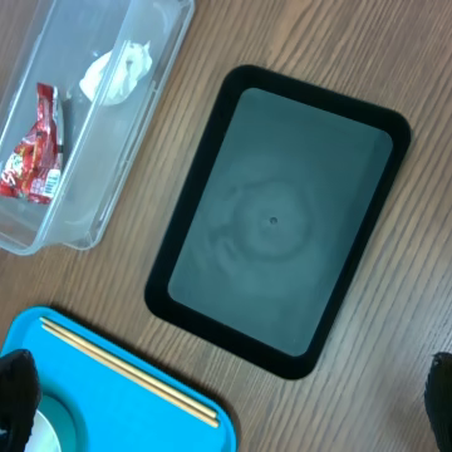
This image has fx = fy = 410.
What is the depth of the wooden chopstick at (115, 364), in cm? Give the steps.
True span ~ 23.8 cm
Edges: (43, 324), (217, 420)
Span in the image = sqrt((217 - 43)**2 + (420 - 324)**2) = 199 px
Depth = focal length * true span / span in the image = 410 * 23.8 / 199 = 49.0 cm
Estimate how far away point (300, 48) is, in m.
0.423
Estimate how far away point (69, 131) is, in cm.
48.0
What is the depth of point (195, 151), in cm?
45.1
